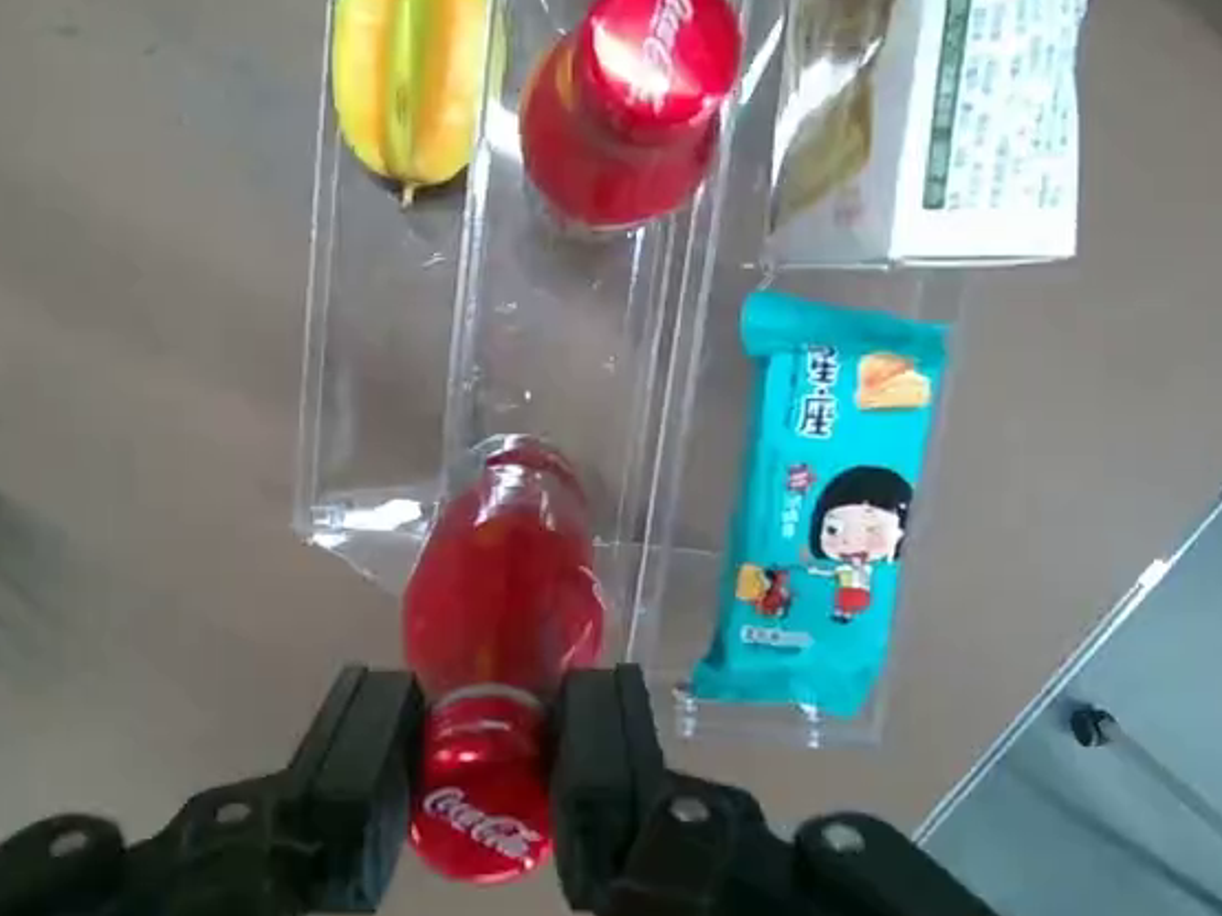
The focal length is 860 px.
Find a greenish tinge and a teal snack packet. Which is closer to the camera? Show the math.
Greenish tinge: pixel (412, 45), depth ≈ 32.4 cm
Teal snack packet: pixel (822, 500), depth ≈ 23.5 cm
Depths: 23.5 < 32.4
Closer: teal snack packet
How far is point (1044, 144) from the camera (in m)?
0.154
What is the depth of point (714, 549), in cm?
43.2
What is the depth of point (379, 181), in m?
0.398
